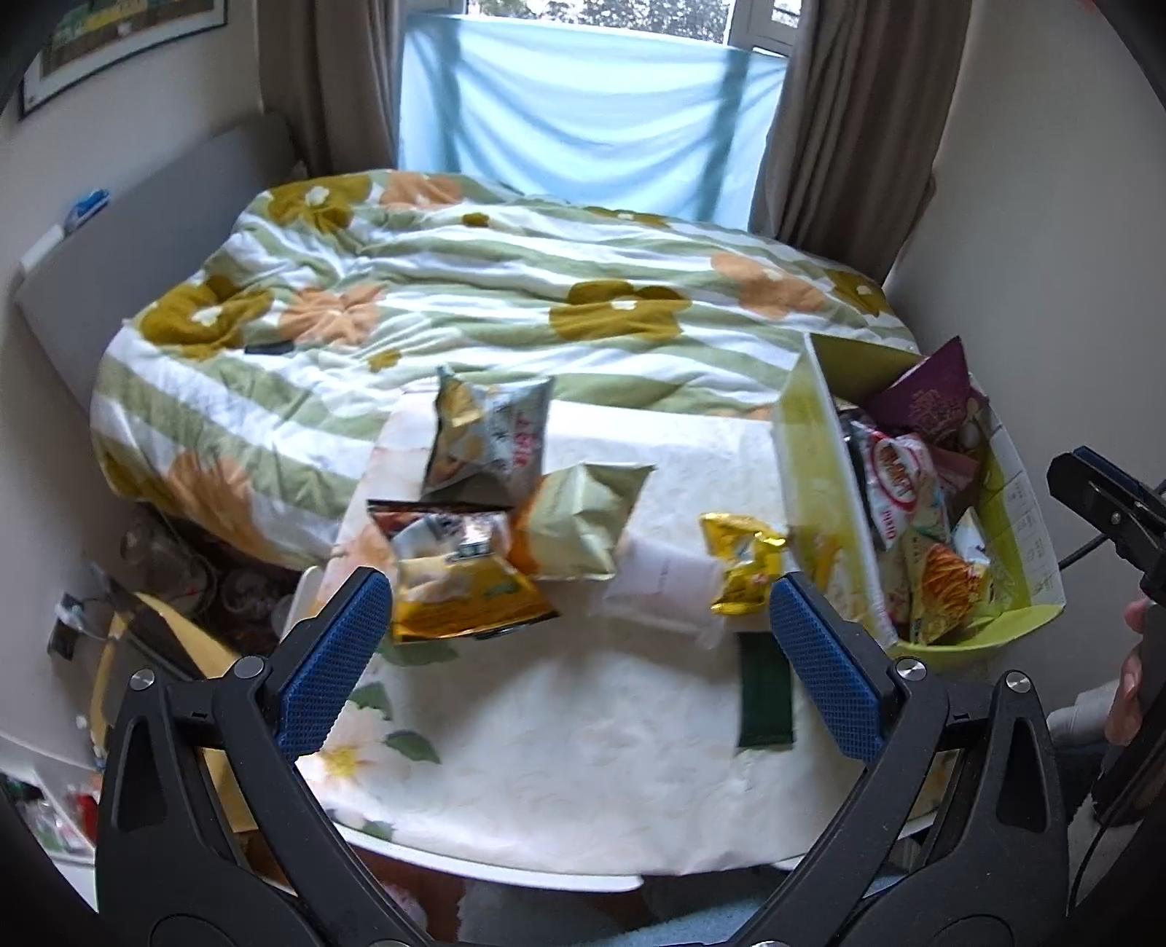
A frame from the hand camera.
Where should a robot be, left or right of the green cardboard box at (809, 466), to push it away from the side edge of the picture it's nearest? right
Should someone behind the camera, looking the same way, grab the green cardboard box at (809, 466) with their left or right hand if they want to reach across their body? left
